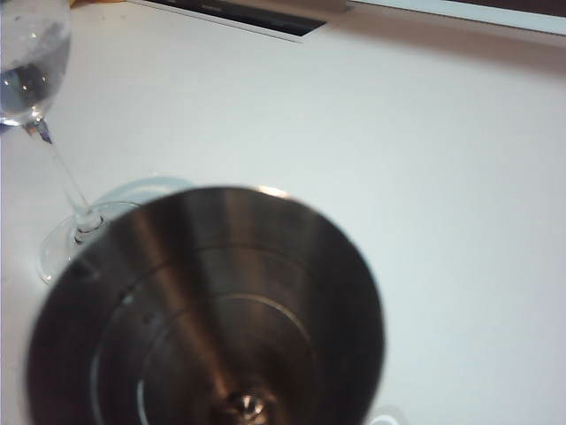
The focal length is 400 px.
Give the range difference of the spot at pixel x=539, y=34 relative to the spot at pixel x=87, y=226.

~216 millimetres

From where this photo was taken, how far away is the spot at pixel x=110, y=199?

~294 millimetres

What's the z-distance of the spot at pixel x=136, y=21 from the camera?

~586 millimetres

